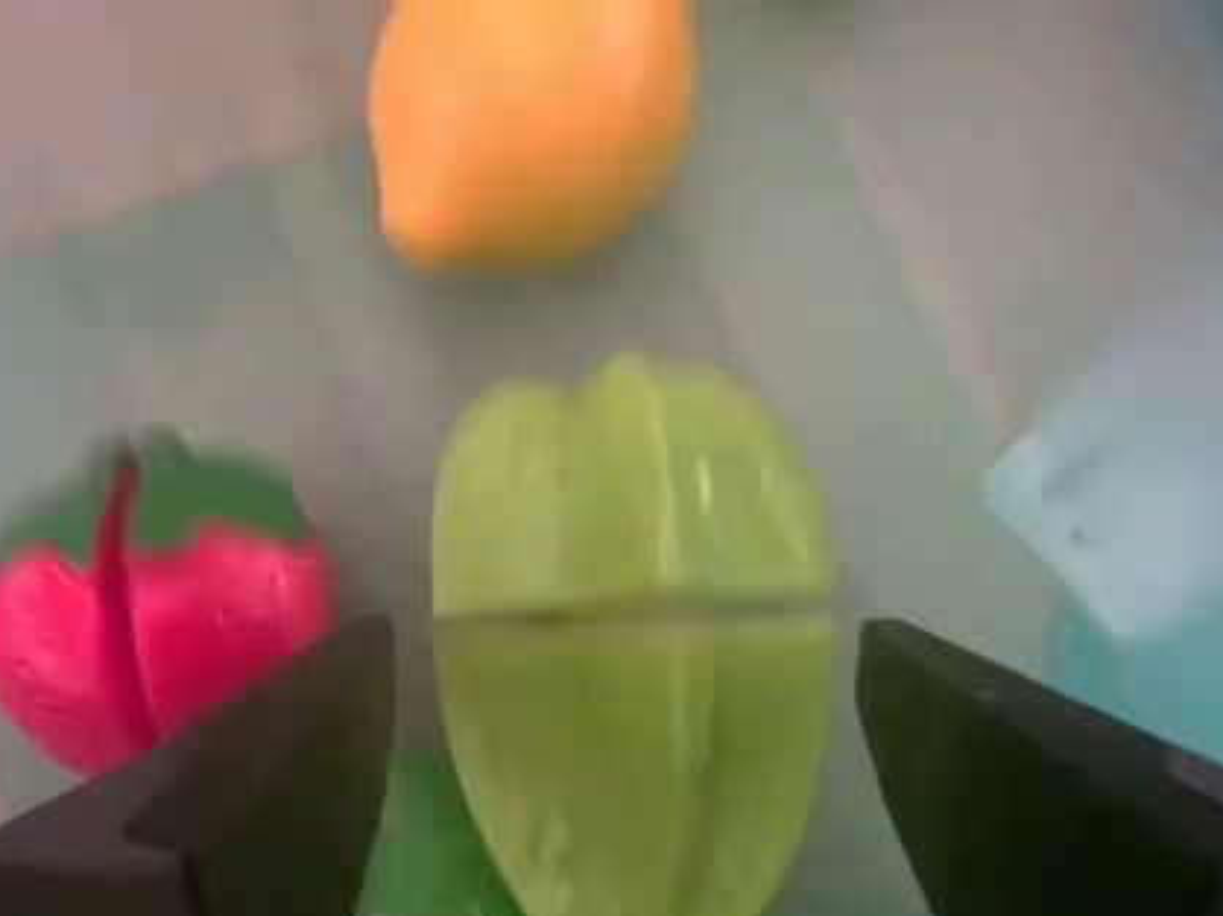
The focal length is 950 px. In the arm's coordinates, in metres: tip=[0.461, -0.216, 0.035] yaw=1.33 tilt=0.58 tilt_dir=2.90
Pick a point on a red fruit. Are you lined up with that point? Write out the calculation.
Red fruit: pixel (147, 633)
Going straight down, the gripper lands at: (616, 678)
Offset right in the picture ≈ -0.054 m
Offset up in the picture ≈ 0.005 m
Picture right, in the arm's axes = (cos(yaw), sin(yaw)) = (cos(1.33), sin(1.33)) = (0.238, 0.971)
Picture up, in the arm's axes = (-sin(yaw), cos(yaw)) = (-0.971, 0.238)
Move = offset right × picture right + offset up × picture up = -0.054 × (0.238, 0.971) + 0.005 × (-0.971, 0.238) = (-0.018, -0.051) m
Goal = tip + move = (0.461, -0.216) + (-0.018, -0.051) = (0.443, -0.267) m
Length of the move = √((-0.018)² + (-0.051)²) = 0.054 m
Lined up (within 0.02 m)? 0.054 ≥ 0.02, so no
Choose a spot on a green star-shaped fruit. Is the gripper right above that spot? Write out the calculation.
Green star-shaped fruit: pixel (633, 659)
Going straight down, the gripper lands at: (616, 678)
Offset right in the picture ≈ 0.000 m
Offset up in the picture ≈ 0.002 m
Picture right, in the arm's axes = (cos(yaw), sin(yaw)) = (cos(1.33), sin(1.33)) = (0.238, 0.971)
Picture up, in the arm's axes = (-sin(yaw), cos(yaw)) = (-0.971, 0.238)
Move = offset right × picture right + offset up × picture up = 0.000 × (0.238, 0.971) + 0.002 × (-0.971, 0.238) = (-0.002, 0.000) m
Goal = tip + move = (0.461, -0.216) + (-0.002, 0.000) = (0.459, -0.216) m
Length of the move = √((-0.002)² + 0.000²) = 0.002 m
Lined up (within 0.02 m)? 0.002 < 0.02, so yes
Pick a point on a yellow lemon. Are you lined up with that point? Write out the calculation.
Yellow lemon: pixel (528, 118)
Going straight down, the gripper lands at: (616, 678)
Offset right in the picture ≈ -0.011 m
Offset up in the picture ≈ 0.070 m
Picture right, in the arm's axes = (cos(yaw), sin(yaw)) = (cos(1.33), sin(1.33)) = (0.238, 0.971)
Picture up, in the arm's axes = (-sin(yaw), cos(yaw)) = (-0.971, 0.238)
Move = offset right × picture right + offset up × picture up = -0.011 × (0.238, 0.971) + 0.070 × (-0.971, 0.238) = (-0.071, 0.006) m
Goal = tip + move = (0.461, -0.216) + (-0.071, 0.006) = (0.390, -0.210) m
Length of the move = √((-0.071)² + 0.006²) = 0.071 m
Lined up (within 0.02 m)? 0.071 ≥ 0.02, so no
